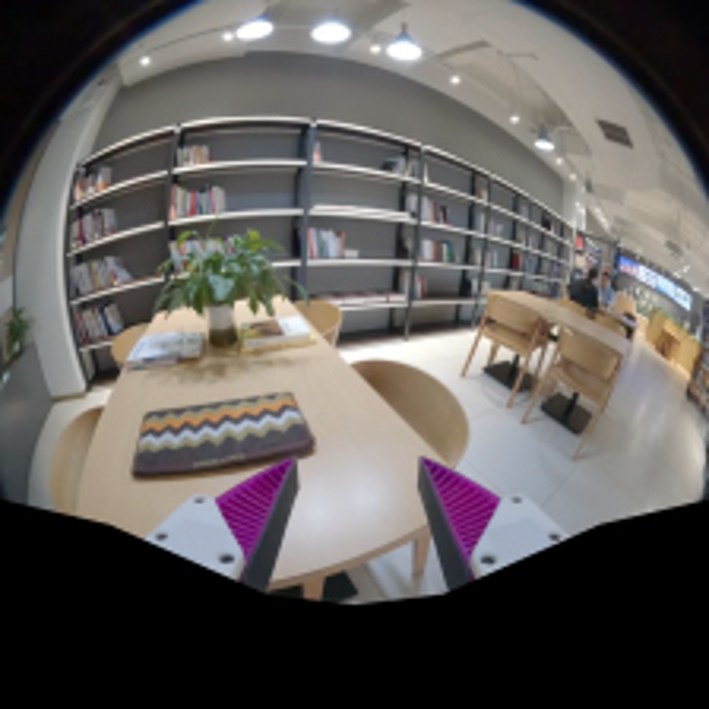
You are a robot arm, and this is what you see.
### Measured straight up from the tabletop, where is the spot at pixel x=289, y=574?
0.0 cm

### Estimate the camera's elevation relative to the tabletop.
35.2 cm

